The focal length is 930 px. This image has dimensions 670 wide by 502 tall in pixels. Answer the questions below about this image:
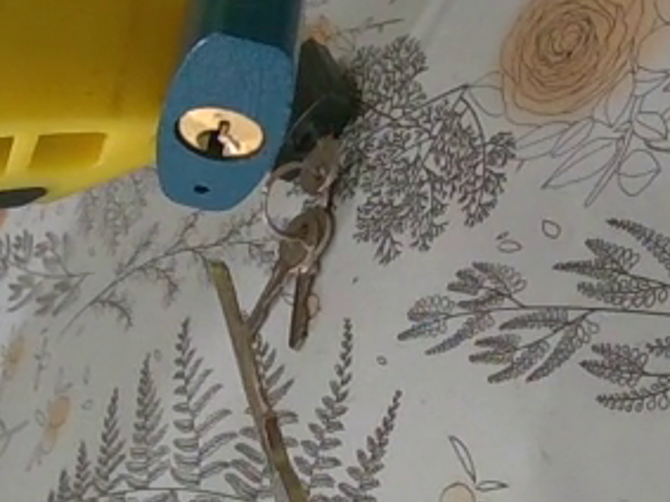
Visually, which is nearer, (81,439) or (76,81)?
(76,81)

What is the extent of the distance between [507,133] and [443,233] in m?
0.03

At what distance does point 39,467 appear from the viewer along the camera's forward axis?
312mm

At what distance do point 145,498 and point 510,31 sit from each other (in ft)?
0.52

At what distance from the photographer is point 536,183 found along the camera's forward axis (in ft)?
0.65

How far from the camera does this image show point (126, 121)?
0.13 metres

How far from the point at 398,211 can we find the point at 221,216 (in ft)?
0.26

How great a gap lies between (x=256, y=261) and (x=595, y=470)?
0.416 ft

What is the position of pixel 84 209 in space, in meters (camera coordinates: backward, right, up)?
(-0.369, -0.101, 0.017)

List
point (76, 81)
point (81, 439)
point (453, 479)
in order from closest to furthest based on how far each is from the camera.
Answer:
1. point (76, 81)
2. point (453, 479)
3. point (81, 439)

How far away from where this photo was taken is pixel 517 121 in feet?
0.69

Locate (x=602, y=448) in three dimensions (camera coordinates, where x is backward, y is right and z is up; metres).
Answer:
(-0.164, 0.047, -0.035)

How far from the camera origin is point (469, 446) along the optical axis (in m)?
0.18

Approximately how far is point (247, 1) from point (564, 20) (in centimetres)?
13.0

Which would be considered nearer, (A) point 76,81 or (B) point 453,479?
(A) point 76,81

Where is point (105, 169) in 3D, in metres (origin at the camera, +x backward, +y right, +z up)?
(-0.137, -0.034, 0.012)

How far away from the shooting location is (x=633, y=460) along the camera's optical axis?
0.520 feet

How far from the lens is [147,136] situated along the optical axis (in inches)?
5.18

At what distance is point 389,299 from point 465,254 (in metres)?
0.02

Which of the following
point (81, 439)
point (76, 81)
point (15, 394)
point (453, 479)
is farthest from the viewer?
point (15, 394)

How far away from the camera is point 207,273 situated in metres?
0.28

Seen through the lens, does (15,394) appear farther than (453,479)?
Yes

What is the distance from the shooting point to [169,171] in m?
0.12
